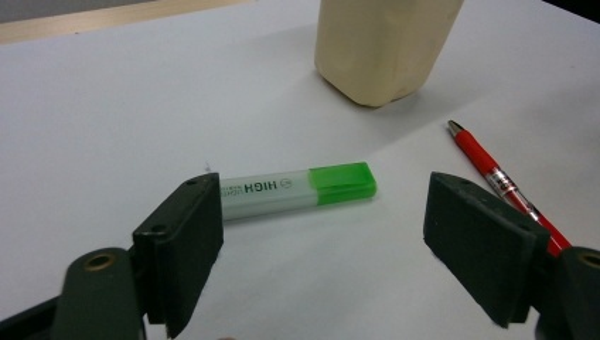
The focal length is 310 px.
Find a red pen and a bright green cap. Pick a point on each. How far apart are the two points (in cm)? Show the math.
Red pen: at (497, 177), depth ≈ 21.0 cm
Bright green cap: at (343, 183), depth ≈ 19.1 cm
Gap in the image plane ≈ 10.9 cm
Depth gap = 21.0 - 19.1 = 1.9 cm
Distance = √(gap in the image plane² + depth gap²) = √(10.9² + 1.9²) = 11.1 cm
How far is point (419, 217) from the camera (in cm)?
19.6
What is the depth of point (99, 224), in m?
0.17
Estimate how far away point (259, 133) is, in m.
0.23
